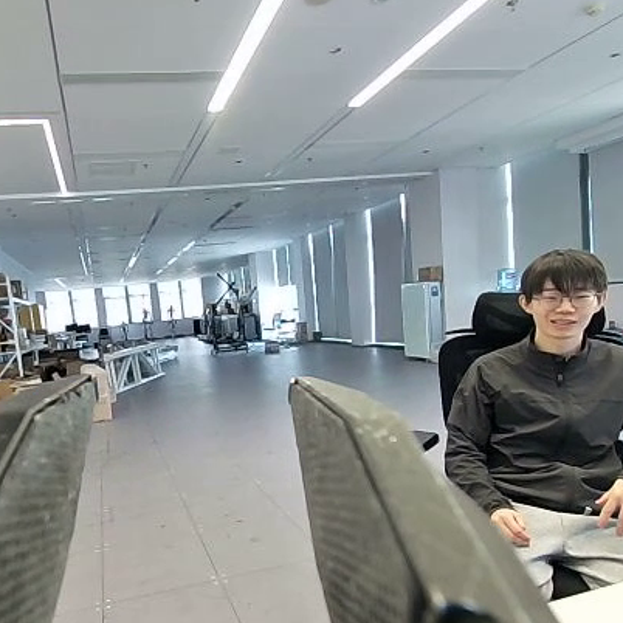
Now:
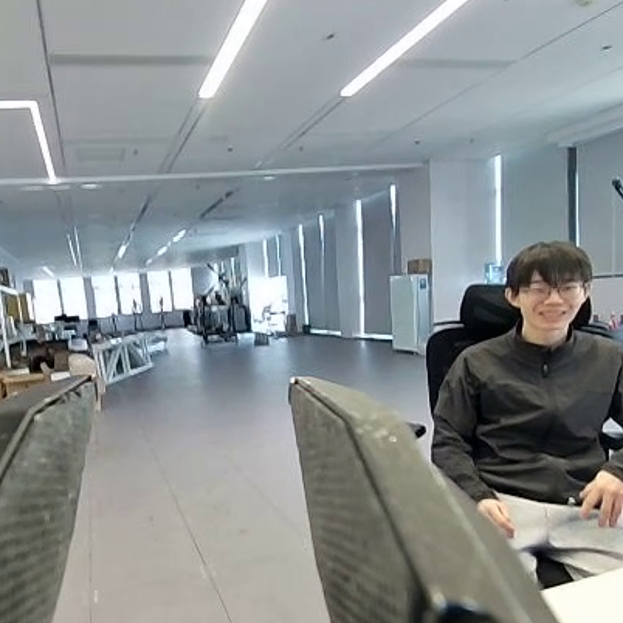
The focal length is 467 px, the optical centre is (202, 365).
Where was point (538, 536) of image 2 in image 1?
[554, 546]
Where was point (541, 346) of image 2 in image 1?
[555, 355]
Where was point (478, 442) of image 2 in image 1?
[492, 451]
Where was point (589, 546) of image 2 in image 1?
[606, 555]
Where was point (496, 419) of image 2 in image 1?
[511, 428]
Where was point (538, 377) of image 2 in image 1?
[553, 386]
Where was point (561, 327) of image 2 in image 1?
[574, 336]
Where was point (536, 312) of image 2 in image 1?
[549, 320]
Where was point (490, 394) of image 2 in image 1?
[504, 403]
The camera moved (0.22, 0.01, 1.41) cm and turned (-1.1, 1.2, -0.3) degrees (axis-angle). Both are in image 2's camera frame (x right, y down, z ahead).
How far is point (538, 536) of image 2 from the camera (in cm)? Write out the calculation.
Match in image 1: (554, 546)
Lens distortion: small
With the camera's turn undone = (554, 546) rotated by (1.1, -1.2, 0.3) degrees = (536, 535)
Disparity in x = 536 - 538 = -2 px, too small to triangulate
Estimated depth ≈ 110.2 cm
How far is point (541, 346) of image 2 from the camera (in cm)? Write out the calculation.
Match in image 1: (555, 355)
Lens distortion: small
With the camera's turn undone = (555, 355) rotated by (1.1, -1.2, 0.3) degrees = (540, 348)
Disparity in y = 348 - 346 = 2 px, too small to triangulate
Estimated depth ≈ 118.0 cm
